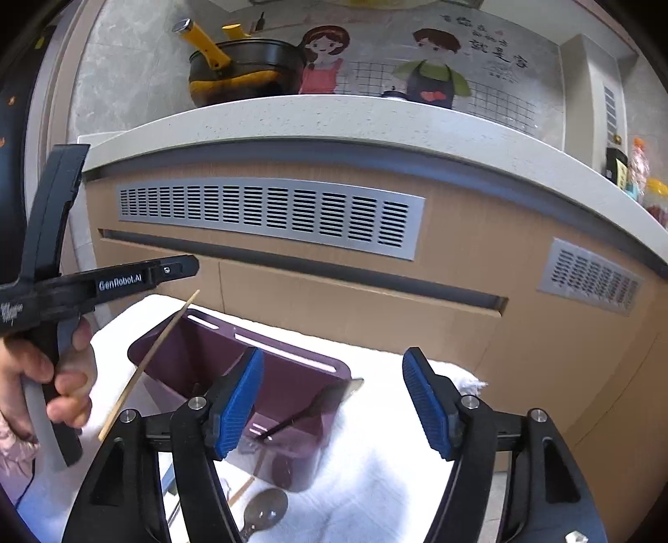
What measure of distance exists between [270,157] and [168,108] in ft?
2.340

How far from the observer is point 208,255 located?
0.398 metres

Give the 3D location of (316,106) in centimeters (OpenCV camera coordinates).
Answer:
(-1.8, -19.6, 23.6)

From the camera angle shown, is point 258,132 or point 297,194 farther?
point 297,194

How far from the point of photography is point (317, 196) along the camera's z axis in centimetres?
30.5

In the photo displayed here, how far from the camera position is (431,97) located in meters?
0.627

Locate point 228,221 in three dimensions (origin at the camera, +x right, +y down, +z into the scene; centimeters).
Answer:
(-15.2, -9.0, 34.8)

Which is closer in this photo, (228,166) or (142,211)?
(228,166)

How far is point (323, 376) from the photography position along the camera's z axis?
0.633 feet

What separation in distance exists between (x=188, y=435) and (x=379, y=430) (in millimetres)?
245

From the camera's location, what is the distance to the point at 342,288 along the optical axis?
0.352 m

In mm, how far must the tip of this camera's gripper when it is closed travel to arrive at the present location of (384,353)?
261

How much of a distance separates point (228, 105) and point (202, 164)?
10.5cm

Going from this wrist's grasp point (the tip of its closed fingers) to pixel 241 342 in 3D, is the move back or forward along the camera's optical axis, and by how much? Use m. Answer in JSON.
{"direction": "forward", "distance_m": 0.083}

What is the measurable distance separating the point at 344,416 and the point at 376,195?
259 mm

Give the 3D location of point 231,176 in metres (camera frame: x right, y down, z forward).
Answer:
(-0.142, -0.150, 0.319)

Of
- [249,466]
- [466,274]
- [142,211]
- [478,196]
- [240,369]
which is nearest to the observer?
[240,369]

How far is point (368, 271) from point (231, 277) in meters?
0.217

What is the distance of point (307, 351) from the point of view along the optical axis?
214mm

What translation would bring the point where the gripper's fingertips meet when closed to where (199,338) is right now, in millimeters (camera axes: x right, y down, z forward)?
(-134, 19, 101)

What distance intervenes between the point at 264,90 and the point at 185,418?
622mm

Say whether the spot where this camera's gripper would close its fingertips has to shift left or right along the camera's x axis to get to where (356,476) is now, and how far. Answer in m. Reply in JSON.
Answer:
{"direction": "right", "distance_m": 0.022}

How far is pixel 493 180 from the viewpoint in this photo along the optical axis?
24.4 cm

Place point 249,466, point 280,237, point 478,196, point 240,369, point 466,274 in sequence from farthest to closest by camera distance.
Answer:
point 280,237
point 466,274
point 478,196
point 249,466
point 240,369

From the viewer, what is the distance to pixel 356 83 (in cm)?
66.4

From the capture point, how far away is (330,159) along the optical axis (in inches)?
11.16

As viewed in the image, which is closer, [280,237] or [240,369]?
[240,369]
